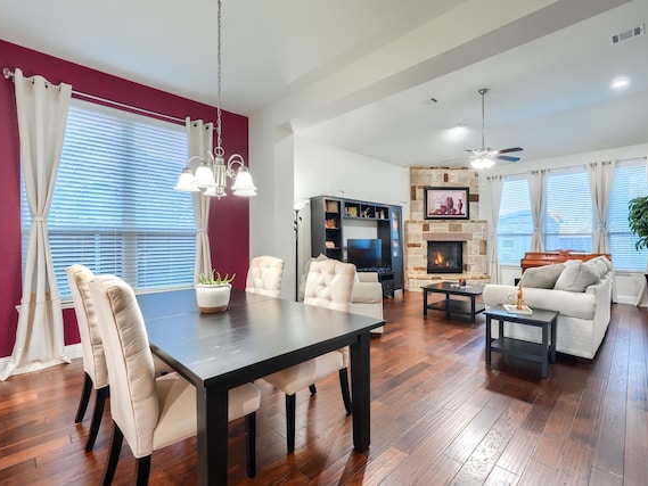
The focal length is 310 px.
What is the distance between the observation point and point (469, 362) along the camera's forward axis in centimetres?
292

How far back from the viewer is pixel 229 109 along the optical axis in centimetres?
426

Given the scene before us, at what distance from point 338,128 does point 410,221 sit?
298cm

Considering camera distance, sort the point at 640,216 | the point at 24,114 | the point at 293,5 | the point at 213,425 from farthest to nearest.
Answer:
the point at 640,216 → the point at 24,114 → the point at 293,5 → the point at 213,425

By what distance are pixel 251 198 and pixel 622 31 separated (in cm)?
432

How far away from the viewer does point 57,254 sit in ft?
10.4

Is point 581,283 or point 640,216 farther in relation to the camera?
point 640,216

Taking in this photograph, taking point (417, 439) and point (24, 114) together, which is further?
point (24, 114)

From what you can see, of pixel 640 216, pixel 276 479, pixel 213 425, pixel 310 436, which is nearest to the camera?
pixel 213 425

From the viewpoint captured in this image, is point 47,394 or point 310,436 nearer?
point 310,436

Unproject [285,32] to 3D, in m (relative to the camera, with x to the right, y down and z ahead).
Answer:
(-0.32, -1.77, 2.66)

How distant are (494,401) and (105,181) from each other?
4162mm

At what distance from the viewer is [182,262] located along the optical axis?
3998mm

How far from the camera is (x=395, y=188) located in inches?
286

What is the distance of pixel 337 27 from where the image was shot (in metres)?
2.57

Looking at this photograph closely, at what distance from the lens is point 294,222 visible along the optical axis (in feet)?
15.2

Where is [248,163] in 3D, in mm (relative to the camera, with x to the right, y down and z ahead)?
(-1063, -1135, 4518)

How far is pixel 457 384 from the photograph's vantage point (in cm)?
249

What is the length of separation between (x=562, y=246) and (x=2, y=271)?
8350 millimetres

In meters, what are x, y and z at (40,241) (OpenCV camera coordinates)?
(-2.58, -0.01, 2.97)

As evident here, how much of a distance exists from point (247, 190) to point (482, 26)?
2.03 m

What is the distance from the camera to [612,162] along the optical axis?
5.58 meters

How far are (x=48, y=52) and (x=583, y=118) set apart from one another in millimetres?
6872
